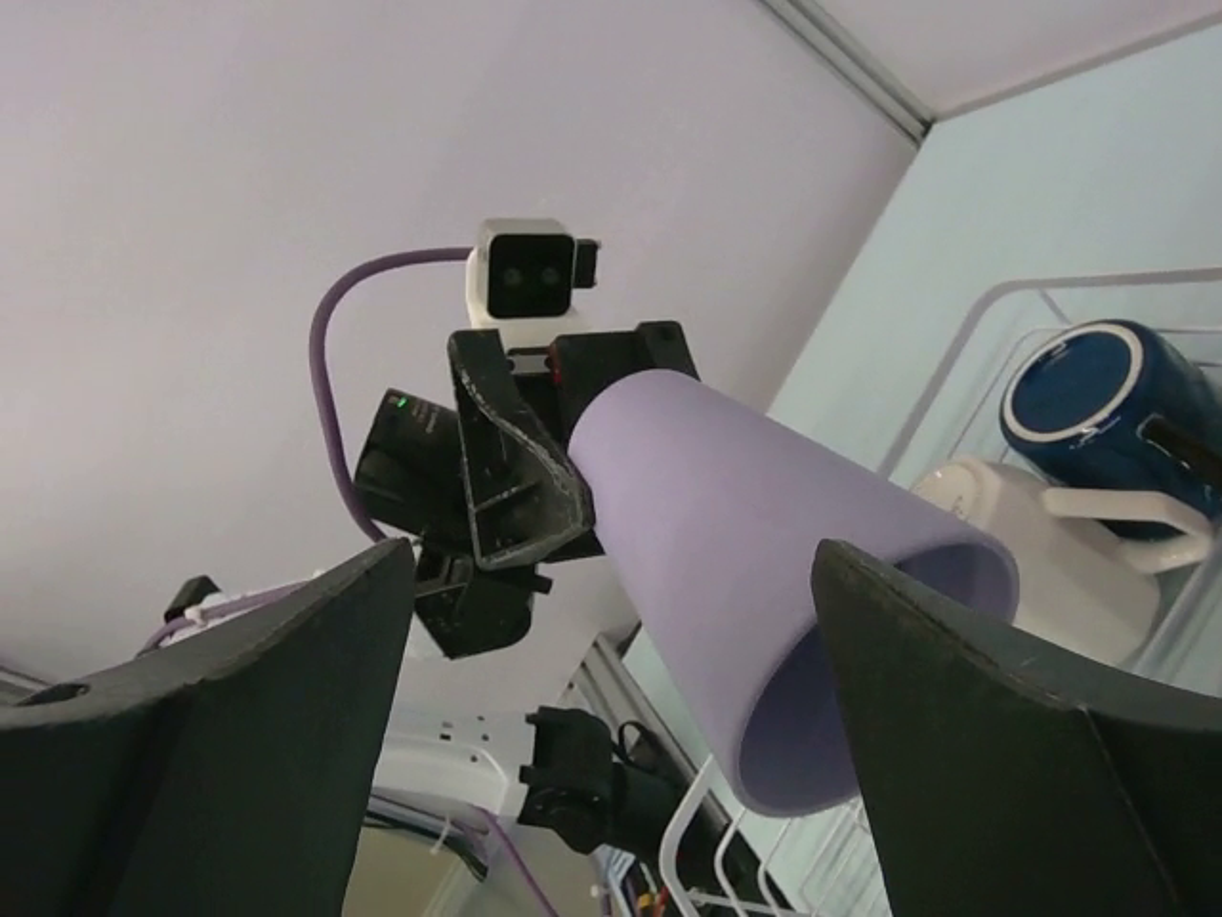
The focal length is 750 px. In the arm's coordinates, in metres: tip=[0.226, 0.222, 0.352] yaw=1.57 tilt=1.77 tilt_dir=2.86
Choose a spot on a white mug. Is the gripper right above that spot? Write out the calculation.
White mug: pixel (1089, 591)
Going straight down, the gripper lands at: (772, 640)
Offset right in the image ~ 0.018 m
Offset up in the image ~ 0.150 m
Image right, in the arm's axes = (cos(yaw), sin(yaw)) = (cos(1.57), sin(1.57)) = (0.001, 1.000)
Image up, in the arm's axes = (-sin(yaw), cos(yaw)) = (-1.000, 0.001)
Move = offset right * image right + offset up * image up = 0.018 * (0.001, 1.000) + 0.150 * (-1.000, 0.001) = (-0.150, 0.018) m
Goal = tip + move = (0.226, 0.222) + (-0.150, 0.018) = (0.076, 0.240) m
Distance to move = sqrt((-0.150)**2 + 0.018**2) = 0.151 m
Lined up (within 0.02 m)? 0.151 >= 0.02, so no
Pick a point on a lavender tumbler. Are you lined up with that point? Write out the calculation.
Lavender tumbler: pixel (718, 501)
Going straight down, the gripper lands at: (772, 640)
Offset right in the image ~ 0.002 m
Offset up in the image ~ 0.041 m
Image right, in the arm's axes = (cos(yaw), sin(yaw)) = (cos(1.57), sin(1.57)) = (0.001, 1.000)
Image up, in the arm's axes = (-sin(yaw), cos(yaw)) = (-1.000, 0.001)
Move = offset right * image right + offset up * image up = 0.002 * (0.001, 1.000) + 0.041 * (-1.000, 0.001) = (-0.041, 0.002) m
Goal = tip + move = (0.226, 0.222) + (-0.041, 0.002) = (0.185, 0.224) m
Distance to move = sqrt((-0.041)**2 + 0.002**2) = 0.041 m
Lined up (within 0.02 m)? 0.041 >= 0.02, so no
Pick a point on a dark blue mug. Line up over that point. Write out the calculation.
Dark blue mug: pixel (1110, 411)
Going straight down, the gripper lands at: (772, 640)
Offset right in the image ~ 0.082 m
Offset up in the image ~ 0.184 m
Image right, in the arm's axes = (cos(yaw), sin(yaw)) = (cos(1.57), sin(1.57)) = (0.001, 1.000)
Image up, in the arm's axes = (-sin(yaw), cos(yaw)) = (-1.000, 0.001)
Move = offset right * image right + offset up * image up = 0.082 * (0.001, 1.000) + 0.184 * (-1.000, 0.001) = (-0.184, 0.082) m
Goal = tip + move = (0.226, 0.222) + (-0.184, 0.082) = (0.042, 0.304) m
Distance to move = sqrt((-0.184)**2 + 0.082**2) = 0.201 m
Lined up already (within 0.02 m)? 0.201 >= 0.02, so no
